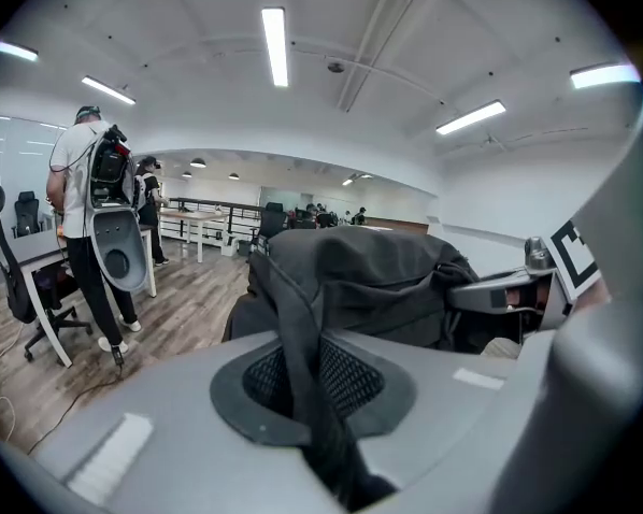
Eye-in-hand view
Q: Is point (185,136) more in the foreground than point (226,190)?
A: yep
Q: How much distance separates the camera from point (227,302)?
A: approximately 5.2 feet
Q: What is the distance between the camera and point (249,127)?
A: approximately 8.3 feet
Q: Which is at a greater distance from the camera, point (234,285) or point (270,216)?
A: point (270,216)
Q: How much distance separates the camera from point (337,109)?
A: approximately 8.8 feet
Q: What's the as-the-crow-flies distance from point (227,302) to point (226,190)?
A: approximately 14.9 feet
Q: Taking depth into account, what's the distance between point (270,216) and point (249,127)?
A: approximately 6.4 feet
